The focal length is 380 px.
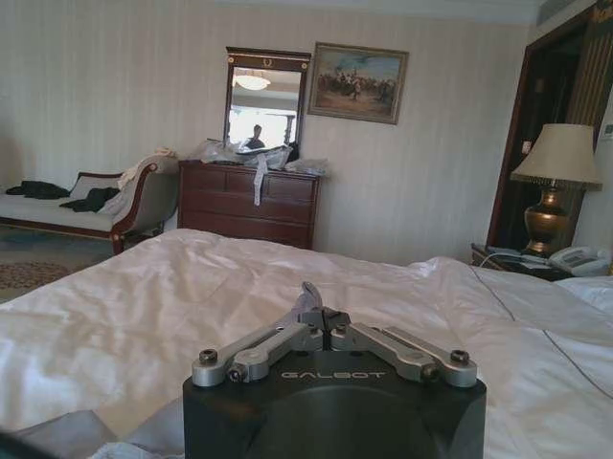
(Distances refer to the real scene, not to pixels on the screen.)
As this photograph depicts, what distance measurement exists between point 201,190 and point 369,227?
1.562 meters

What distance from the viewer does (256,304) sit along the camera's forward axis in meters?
0.984

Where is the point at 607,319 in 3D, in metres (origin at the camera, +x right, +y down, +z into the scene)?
(0.856, 0.247, 1.037)

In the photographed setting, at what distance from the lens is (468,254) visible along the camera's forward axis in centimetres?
349.2

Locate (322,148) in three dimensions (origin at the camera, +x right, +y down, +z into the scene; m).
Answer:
(0.190, -0.769, 3.465)

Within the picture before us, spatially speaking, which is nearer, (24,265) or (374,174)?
(24,265)

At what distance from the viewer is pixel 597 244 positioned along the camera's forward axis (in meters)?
2.013

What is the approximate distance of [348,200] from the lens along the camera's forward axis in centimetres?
352.8

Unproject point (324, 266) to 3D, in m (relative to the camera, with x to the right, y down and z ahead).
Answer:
(0.085, 0.130, 1.415)

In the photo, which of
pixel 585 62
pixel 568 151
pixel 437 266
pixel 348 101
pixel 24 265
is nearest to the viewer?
pixel 437 266

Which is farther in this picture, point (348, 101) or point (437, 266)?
point (348, 101)

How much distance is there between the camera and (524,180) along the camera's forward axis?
2116 mm

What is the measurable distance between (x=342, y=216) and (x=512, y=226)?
149.4 cm

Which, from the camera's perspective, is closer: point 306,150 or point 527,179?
point 527,179

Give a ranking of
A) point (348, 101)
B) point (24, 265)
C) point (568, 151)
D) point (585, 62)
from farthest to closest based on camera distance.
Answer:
point (348, 101)
point (24, 265)
point (585, 62)
point (568, 151)

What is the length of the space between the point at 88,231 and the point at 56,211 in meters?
0.306

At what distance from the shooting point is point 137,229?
3.073 meters

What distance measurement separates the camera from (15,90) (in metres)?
3.646

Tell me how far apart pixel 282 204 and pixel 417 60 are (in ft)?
5.678

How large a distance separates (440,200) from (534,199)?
76.2 centimetres

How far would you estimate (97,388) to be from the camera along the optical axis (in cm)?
57.7

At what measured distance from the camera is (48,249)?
3.210m

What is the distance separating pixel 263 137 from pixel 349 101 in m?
0.833
